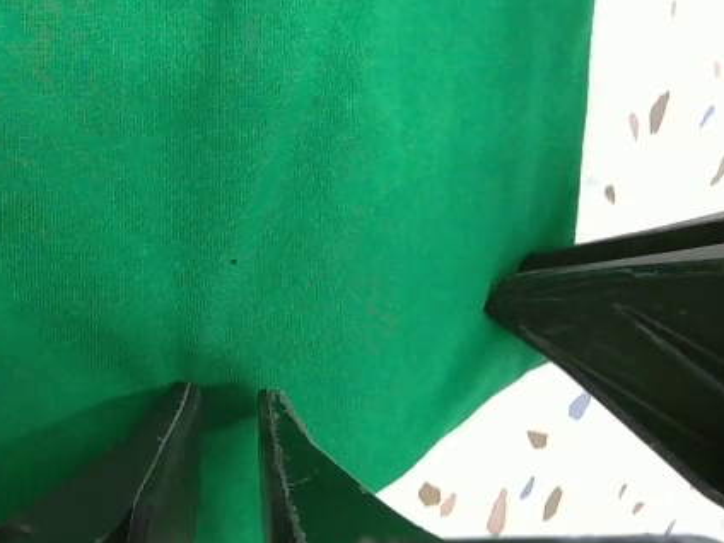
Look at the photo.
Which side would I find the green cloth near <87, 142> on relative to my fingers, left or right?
left

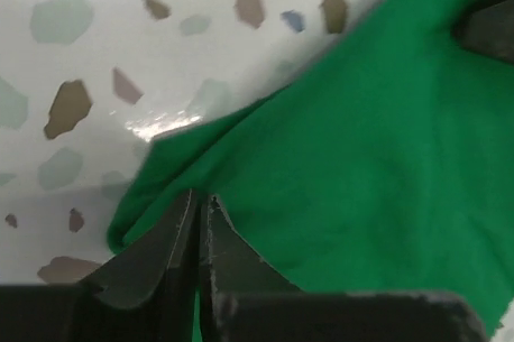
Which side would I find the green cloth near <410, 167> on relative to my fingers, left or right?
right

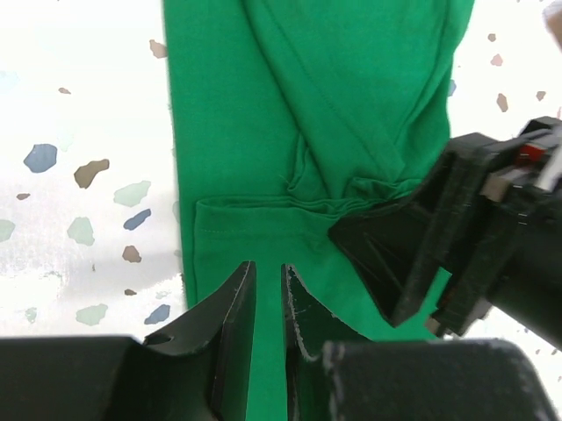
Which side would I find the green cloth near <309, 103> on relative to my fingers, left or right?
right

